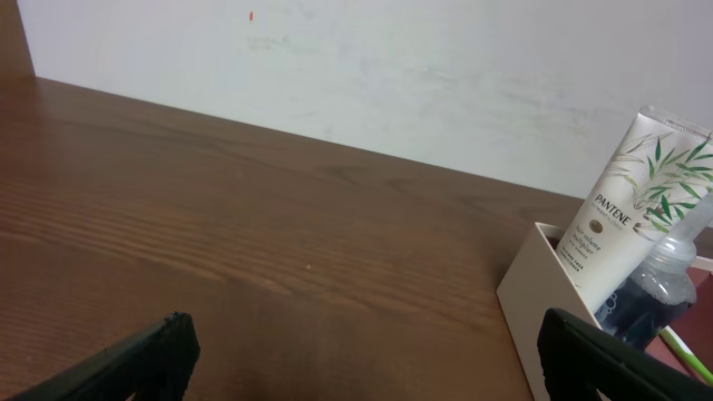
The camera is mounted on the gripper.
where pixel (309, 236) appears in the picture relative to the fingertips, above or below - Above.
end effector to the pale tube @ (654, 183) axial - 148 millimeters.
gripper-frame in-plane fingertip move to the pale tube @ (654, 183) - 195 millimeters to the right; 21 millimeters down.
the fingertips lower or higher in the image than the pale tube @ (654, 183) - Lower.
